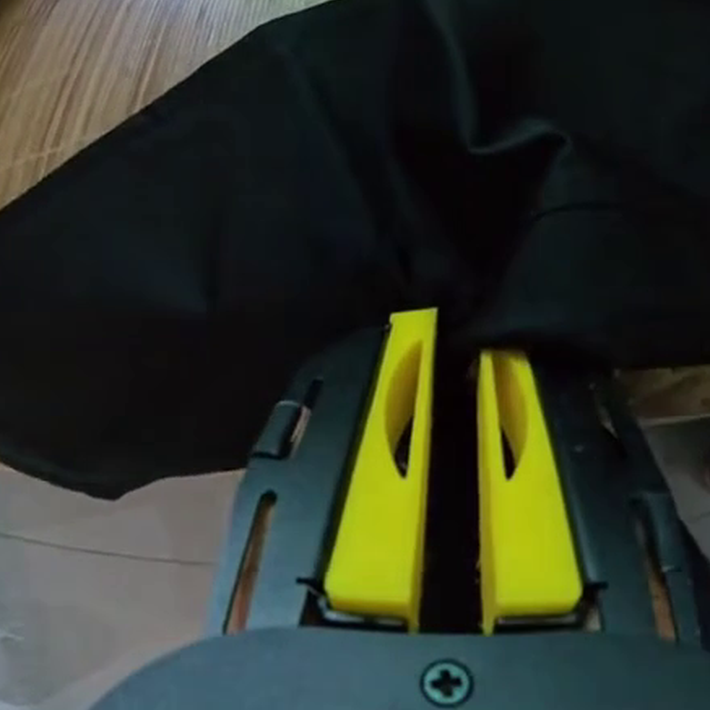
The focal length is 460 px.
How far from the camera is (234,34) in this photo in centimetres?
27.3

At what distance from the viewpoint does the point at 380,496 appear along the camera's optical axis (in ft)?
0.253

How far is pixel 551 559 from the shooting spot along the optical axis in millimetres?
64

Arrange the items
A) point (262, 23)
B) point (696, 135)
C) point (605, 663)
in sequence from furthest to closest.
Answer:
point (262, 23), point (696, 135), point (605, 663)

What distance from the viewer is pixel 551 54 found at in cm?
22.0

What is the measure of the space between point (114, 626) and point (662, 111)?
4.595ft

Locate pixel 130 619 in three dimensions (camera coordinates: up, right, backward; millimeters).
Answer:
(-648, -582, -985)

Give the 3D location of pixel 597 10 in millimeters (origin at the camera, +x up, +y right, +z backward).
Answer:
(229, 149, -219)

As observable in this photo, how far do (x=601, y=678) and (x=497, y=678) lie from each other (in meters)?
0.013

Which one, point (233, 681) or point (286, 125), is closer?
point (233, 681)

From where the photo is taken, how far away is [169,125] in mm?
255

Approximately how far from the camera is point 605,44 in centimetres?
21.3

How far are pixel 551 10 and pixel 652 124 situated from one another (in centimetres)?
10.6

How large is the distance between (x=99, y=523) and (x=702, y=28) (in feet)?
4.518

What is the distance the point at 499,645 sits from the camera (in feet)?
0.162

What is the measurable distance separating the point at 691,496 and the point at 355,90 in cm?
97.6

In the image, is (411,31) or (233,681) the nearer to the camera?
(233,681)

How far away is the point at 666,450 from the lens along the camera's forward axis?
783mm

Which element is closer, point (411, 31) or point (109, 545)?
point (411, 31)

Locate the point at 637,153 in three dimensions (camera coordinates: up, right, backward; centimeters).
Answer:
(11.0, 14.9, -20.0)

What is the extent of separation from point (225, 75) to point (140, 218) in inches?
4.12

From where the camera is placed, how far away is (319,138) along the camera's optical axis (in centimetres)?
23.4

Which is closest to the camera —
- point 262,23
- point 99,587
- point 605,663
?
point 605,663
